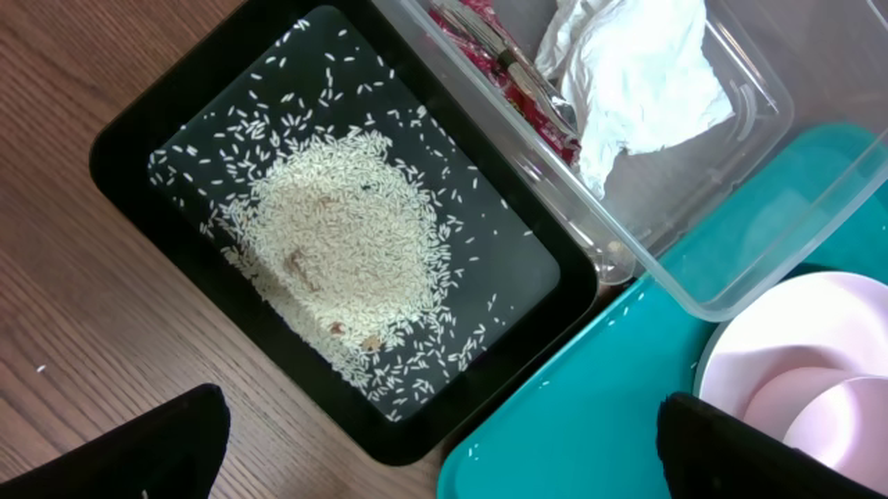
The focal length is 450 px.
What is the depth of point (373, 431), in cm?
31.2
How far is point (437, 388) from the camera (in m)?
0.324
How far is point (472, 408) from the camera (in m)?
0.306
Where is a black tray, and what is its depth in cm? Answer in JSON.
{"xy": [396, 442], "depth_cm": 31.1}
